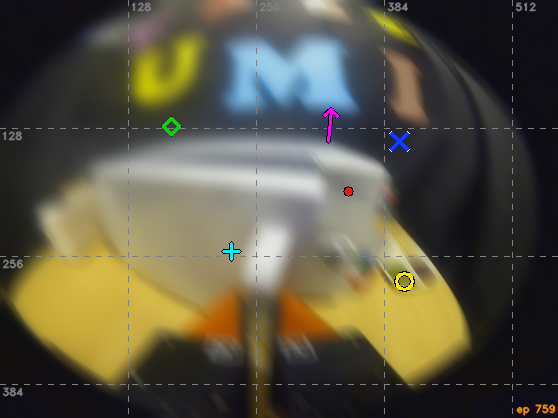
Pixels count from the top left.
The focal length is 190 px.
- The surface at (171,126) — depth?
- 47.9 cm.
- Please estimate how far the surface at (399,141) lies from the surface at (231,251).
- 55.1 cm.
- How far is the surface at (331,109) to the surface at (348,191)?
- 39.2 cm.
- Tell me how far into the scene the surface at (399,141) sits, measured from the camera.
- 43.2 cm.
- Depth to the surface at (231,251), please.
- 13.2 cm.
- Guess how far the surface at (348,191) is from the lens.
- 16.7 cm.
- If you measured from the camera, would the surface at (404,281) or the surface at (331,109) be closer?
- The surface at (404,281).
